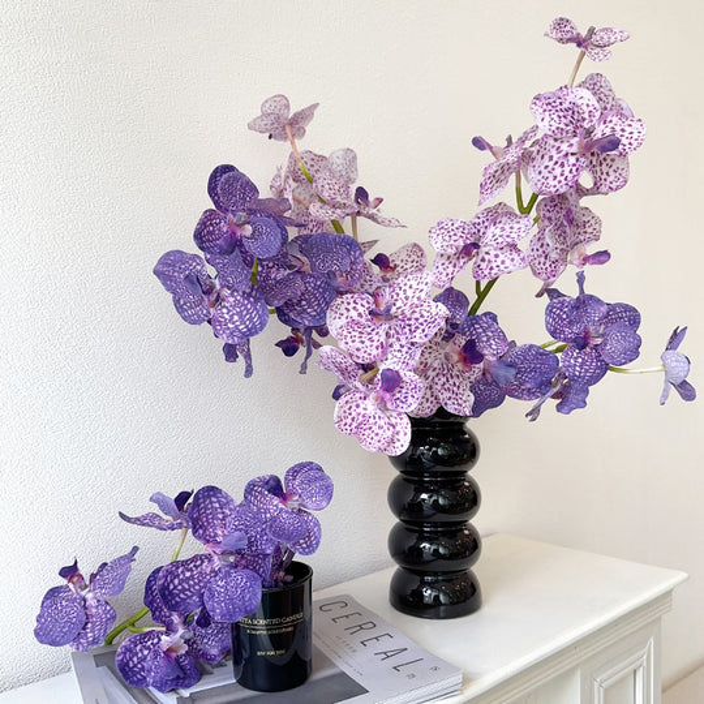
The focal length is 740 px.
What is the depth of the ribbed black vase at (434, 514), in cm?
93.0
